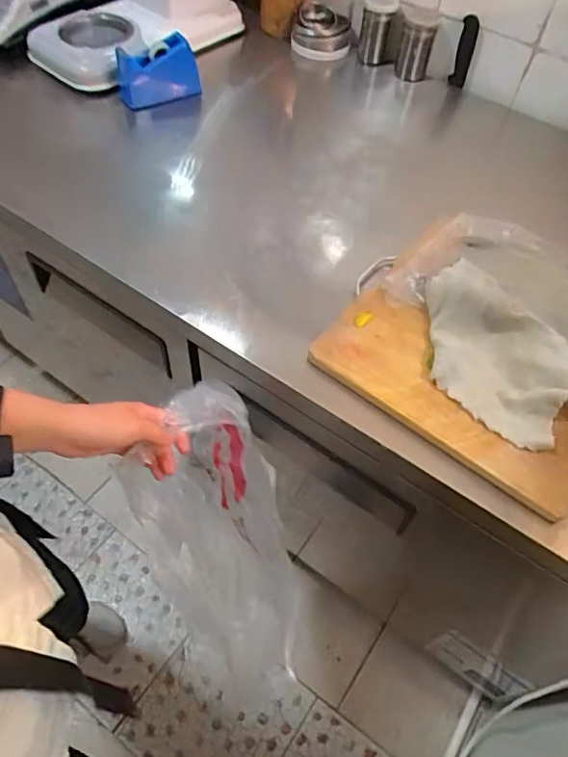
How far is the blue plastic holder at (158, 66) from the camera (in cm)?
96.9
